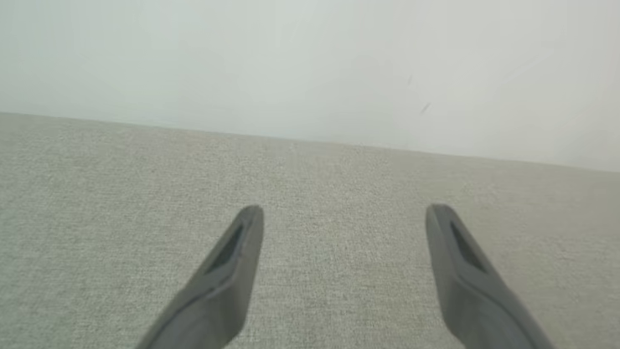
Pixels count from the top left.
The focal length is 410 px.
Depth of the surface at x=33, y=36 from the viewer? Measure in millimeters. Looks like 460mm.
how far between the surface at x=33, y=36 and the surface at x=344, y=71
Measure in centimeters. Roughly 34.9cm in a straight line.
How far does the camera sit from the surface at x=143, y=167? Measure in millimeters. Roughly 287mm.
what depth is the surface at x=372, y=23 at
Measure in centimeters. I'd say 49.5cm.
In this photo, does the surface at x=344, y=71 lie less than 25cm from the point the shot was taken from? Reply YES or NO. NO
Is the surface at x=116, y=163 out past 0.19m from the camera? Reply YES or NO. YES
